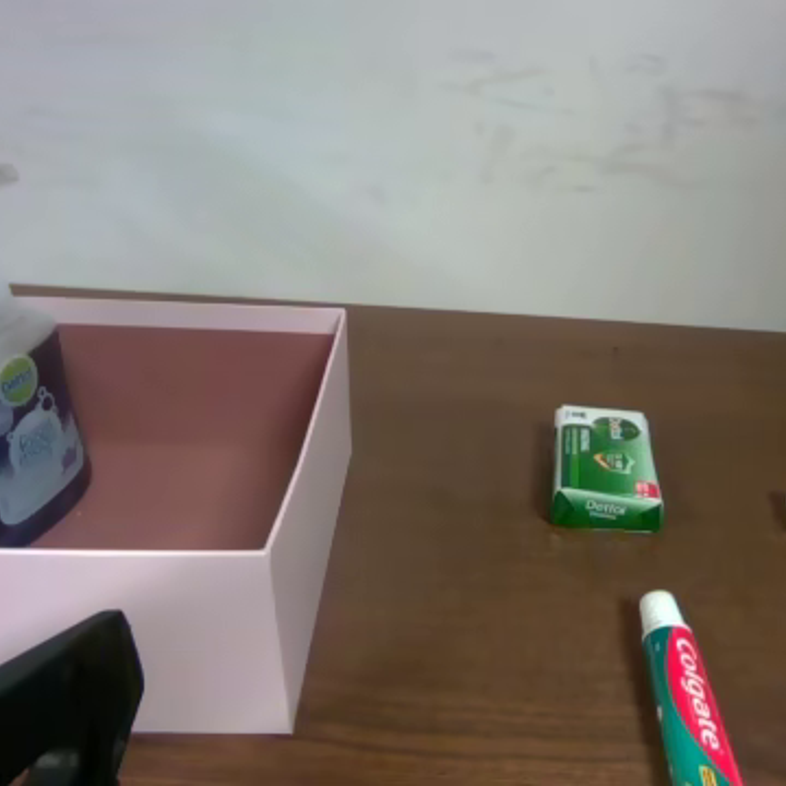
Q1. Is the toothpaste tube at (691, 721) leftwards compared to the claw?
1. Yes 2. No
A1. 2. No

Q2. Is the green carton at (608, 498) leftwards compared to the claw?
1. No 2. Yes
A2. 1. No

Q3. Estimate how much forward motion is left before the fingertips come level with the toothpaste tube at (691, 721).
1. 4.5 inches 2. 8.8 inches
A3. 1. 4.5 inches

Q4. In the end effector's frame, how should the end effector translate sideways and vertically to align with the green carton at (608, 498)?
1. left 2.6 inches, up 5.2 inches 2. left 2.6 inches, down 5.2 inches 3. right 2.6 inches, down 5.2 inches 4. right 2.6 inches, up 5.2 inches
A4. 3. right 2.6 inches, down 5.2 inches

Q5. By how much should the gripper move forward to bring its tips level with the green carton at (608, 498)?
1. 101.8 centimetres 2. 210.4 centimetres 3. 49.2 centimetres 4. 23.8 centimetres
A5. 4. 23.8 centimetres

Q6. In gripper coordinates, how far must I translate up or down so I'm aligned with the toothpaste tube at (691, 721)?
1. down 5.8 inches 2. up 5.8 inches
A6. 1. down 5.8 inches

